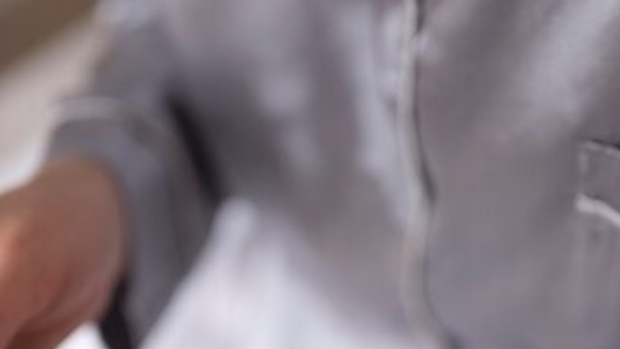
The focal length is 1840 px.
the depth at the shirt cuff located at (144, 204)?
Looking through the camera, the shirt cuff located at (144, 204) is about 69 centimeters away.
